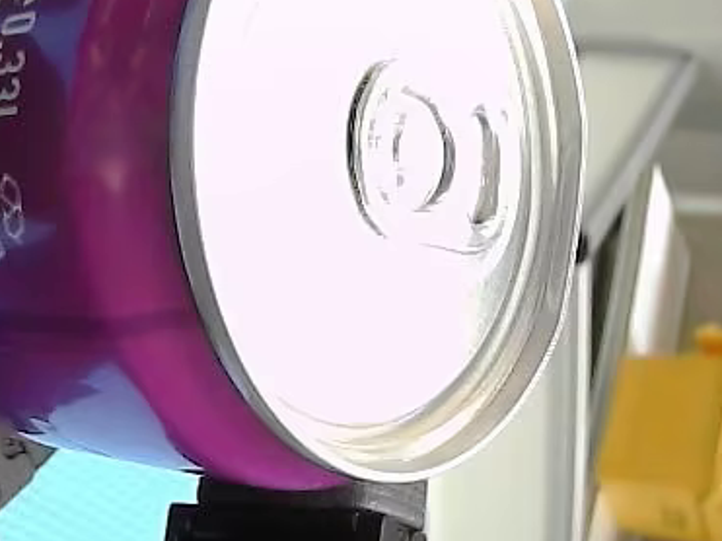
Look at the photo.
the surface at x=536, y=444 camera range = 121 cm
camera-to-surface at x=660, y=12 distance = 139 cm
the surface at x=717, y=388 camera distance = 130 cm
the surface at x=678, y=88 distance from viewpoint = 136 cm
